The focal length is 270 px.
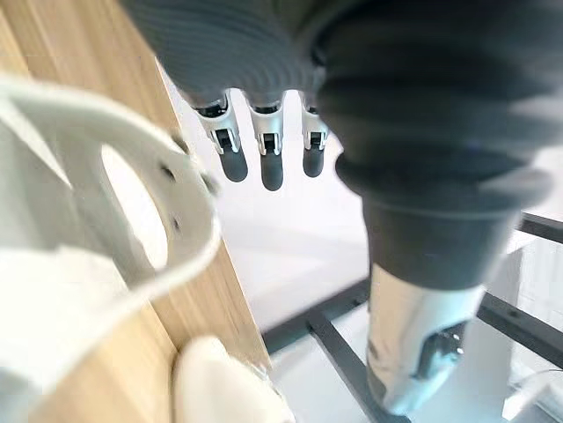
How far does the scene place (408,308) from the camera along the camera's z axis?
70 mm

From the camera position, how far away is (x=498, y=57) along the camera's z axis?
0.04 m

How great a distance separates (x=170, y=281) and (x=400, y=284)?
0.463ft

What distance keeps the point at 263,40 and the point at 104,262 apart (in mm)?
144

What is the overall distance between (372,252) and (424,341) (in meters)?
0.03

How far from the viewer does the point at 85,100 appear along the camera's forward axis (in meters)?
0.13

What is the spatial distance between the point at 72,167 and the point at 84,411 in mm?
109

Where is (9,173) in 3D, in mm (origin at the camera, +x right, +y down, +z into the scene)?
(-106, -17, 98)

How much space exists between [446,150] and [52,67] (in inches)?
7.33

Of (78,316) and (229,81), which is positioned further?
(78,316)

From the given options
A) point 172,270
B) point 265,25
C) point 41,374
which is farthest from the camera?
point 172,270

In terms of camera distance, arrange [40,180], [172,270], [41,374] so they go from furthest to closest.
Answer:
[172,270]
[40,180]
[41,374]

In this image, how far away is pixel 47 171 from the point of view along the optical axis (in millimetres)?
119

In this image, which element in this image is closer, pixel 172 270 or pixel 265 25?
pixel 265 25

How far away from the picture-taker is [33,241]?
100 millimetres

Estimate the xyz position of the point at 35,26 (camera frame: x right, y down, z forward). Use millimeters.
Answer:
(-127, -95, 128)

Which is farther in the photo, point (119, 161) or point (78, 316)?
point (119, 161)

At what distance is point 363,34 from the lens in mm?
46

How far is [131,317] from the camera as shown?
0.15 meters

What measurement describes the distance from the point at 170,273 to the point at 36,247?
7.1cm

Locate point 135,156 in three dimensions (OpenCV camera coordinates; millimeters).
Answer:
(-87, -35, 150)

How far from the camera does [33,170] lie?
0.366ft

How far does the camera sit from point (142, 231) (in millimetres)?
164
